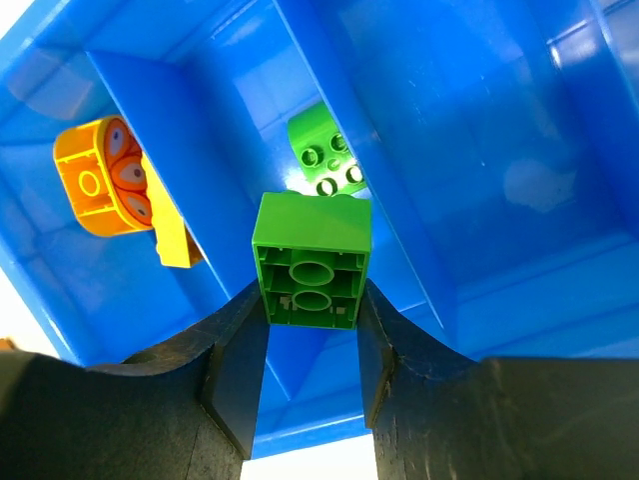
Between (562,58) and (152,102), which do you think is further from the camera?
(152,102)

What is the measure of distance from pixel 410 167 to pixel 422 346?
0.411ft

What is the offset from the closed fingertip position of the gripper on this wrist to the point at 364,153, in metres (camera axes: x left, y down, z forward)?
(-0.020, -0.052, 0.005)

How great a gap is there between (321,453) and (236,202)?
0.603 ft

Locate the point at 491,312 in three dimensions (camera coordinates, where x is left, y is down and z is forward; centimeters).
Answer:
(-7.1, 3.3, 16.9)

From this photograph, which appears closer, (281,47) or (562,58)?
(562,58)

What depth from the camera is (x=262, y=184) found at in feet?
0.71

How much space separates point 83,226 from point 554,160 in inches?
9.46

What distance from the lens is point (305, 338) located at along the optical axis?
212 mm

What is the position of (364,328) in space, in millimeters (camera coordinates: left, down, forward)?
(-10, 26, 112)

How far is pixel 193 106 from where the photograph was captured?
0.21 meters

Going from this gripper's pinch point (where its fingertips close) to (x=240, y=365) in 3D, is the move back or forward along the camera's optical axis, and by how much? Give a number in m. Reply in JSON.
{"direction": "back", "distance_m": 0.053}

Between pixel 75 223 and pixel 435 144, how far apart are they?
195 millimetres

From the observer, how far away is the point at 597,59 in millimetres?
126

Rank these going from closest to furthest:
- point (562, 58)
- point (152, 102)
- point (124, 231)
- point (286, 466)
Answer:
point (562, 58)
point (152, 102)
point (124, 231)
point (286, 466)

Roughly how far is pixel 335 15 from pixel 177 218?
12.7 centimetres

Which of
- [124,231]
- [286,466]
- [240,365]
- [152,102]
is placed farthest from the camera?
[286,466]

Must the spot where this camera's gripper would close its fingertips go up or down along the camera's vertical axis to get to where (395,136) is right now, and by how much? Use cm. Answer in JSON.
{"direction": "up", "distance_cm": 6.8}

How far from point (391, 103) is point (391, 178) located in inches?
1.47

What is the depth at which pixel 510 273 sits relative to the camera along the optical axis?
19.2cm

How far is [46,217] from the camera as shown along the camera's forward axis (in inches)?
7.92

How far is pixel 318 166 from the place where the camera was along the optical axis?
0.19 m

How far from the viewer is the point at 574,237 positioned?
7.08 inches

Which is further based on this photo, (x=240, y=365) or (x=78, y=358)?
(x=78, y=358)

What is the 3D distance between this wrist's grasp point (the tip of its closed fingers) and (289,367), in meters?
0.06

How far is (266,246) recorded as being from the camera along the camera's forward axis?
0.11 metres

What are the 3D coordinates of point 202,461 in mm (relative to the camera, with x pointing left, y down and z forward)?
(24, 43, 74)
